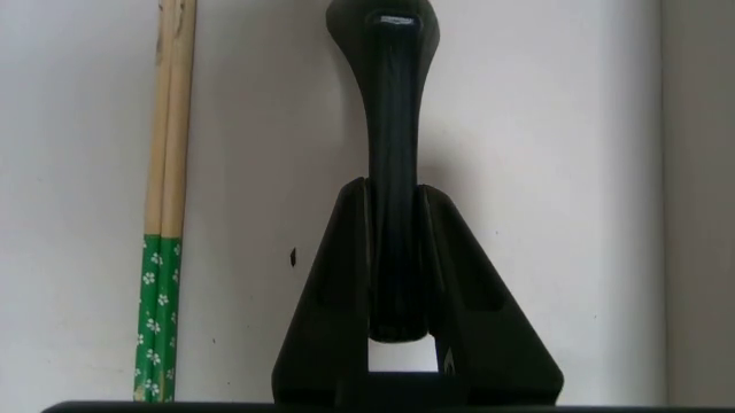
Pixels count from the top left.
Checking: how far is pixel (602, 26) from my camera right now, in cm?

Roughly 15.8 cm.

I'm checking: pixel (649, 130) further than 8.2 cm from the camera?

Yes.

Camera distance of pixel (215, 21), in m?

Roughly 0.156 m.

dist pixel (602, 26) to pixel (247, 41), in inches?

Roughly 5.9 in.

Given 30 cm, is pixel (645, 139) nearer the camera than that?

Yes.

